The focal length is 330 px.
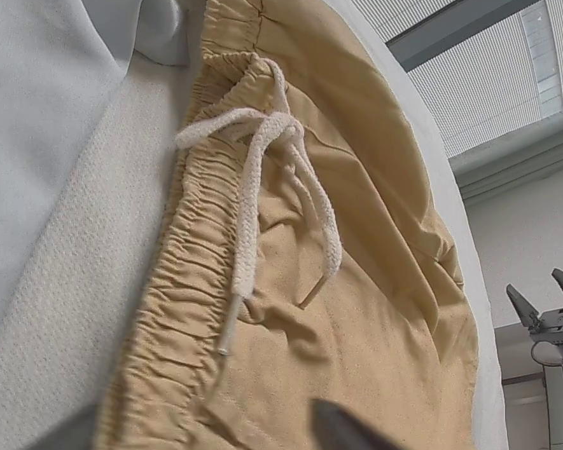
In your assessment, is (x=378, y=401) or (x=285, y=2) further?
(x=378, y=401)

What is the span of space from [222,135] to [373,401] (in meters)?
0.187

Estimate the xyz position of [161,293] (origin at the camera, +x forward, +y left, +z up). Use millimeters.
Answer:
(92, 35, -21)

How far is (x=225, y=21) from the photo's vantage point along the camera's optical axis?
0.140m

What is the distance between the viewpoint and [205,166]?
0.129 meters

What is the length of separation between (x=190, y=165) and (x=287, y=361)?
0.290 ft

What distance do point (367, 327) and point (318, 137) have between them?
0.428 feet

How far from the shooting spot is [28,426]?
5.9 cm

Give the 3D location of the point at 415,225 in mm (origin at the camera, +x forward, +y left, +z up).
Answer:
(236, -97, 0)

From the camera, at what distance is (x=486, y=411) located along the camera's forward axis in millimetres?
526

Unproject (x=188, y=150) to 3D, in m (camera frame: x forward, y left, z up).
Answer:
(0.132, 0.038, 0.031)

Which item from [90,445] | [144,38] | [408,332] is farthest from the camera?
[408,332]

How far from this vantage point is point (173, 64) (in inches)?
5.98

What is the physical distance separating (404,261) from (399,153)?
77 millimetres

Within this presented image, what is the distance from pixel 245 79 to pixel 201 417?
0.130 m

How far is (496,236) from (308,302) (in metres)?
2.107

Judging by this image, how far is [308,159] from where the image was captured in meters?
0.164

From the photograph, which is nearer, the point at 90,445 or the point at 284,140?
the point at 90,445

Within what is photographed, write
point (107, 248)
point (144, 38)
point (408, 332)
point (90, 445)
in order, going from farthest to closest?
1. point (408, 332)
2. point (144, 38)
3. point (107, 248)
4. point (90, 445)

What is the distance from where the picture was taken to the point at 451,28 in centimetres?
118.3

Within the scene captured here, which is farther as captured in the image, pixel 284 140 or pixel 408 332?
pixel 408 332

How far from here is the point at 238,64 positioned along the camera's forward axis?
5.49 inches

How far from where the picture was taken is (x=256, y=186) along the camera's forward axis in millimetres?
128
